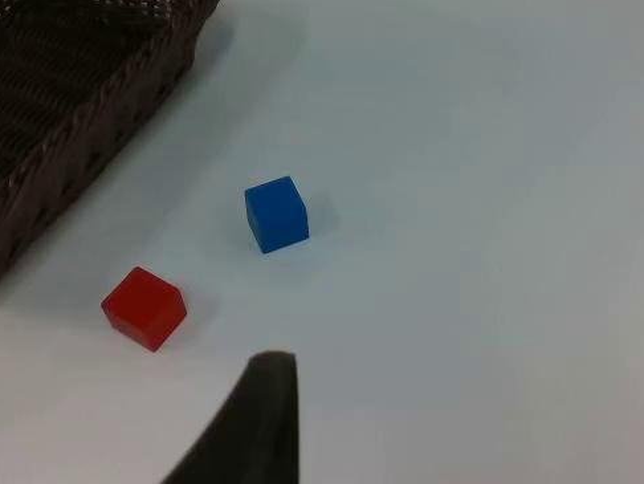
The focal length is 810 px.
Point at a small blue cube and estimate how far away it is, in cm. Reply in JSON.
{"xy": [276, 215], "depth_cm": 45.5}
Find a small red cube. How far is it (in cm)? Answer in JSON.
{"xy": [145, 306], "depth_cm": 42.3}
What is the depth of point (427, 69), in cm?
57.3
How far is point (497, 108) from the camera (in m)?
0.546
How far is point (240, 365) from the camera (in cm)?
42.9
